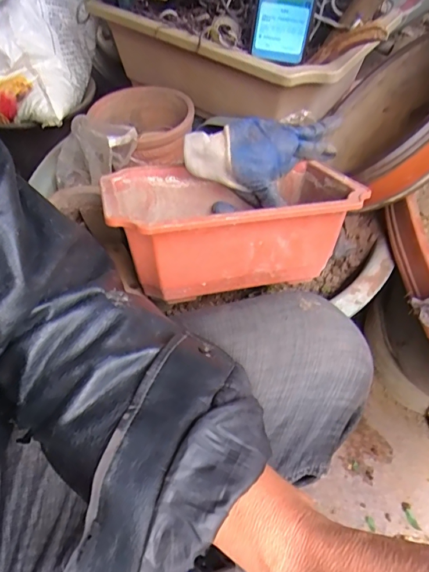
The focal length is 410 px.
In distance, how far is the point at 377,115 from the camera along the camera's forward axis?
0.65 meters

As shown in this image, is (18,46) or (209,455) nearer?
(209,455)

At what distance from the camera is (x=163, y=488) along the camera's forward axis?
0.22 m

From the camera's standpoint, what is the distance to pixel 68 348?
28.1cm

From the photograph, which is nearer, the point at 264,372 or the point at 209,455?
the point at 209,455

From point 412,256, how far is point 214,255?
0.25 metres

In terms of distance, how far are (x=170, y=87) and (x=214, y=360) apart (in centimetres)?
57.0

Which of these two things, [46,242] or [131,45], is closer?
[46,242]

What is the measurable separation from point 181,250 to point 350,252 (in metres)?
0.27

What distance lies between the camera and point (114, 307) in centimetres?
29.7

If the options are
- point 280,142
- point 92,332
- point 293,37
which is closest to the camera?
point 92,332

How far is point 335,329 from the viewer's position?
320mm

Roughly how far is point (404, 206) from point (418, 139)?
0.288 feet

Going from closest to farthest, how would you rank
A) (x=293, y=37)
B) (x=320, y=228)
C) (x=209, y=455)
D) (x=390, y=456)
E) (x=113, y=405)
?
(x=209, y=455) < (x=113, y=405) < (x=320, y=228) < (x=293, y=37) < (x=390, y=456)

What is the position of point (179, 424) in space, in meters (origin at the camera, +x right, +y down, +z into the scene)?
(-0.020, 0.081, 0.242)

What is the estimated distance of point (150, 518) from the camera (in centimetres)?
21.4

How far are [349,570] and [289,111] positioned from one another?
1.947 ft

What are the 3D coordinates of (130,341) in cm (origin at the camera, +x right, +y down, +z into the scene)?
(-5.9, 3.9, 28.8)

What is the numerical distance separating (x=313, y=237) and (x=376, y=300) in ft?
0.90

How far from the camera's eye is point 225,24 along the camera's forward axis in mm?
605

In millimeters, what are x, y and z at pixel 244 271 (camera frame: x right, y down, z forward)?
(32, -16, 438)

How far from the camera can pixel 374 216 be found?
1.849 ft

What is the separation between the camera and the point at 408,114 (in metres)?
0.58
